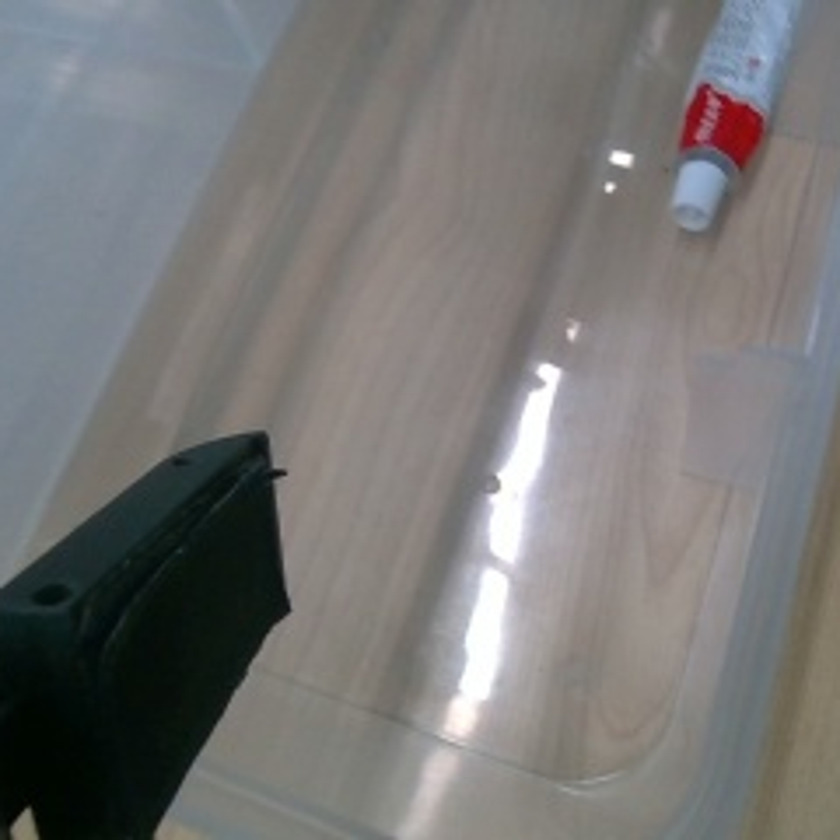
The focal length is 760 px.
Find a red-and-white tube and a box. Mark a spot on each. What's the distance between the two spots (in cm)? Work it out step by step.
Red-and-white tube: at (747, 54), depth ≈ 23.6 cm
Box: at (533, 372), depth ≈ 23.9 cm
Difference in the image plane ≈ 12.0 cm
Depth difference = 23.9 - 23.6 = 0.3 cm
Straight-line distance = sqrt(difference in the image plane^2 + depth difference^2) = sqrt(12.0^2 + 0.3^2) = 12.0 cm
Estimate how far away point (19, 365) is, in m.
0.27
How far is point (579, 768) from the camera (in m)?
0.20
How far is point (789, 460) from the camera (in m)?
0.22
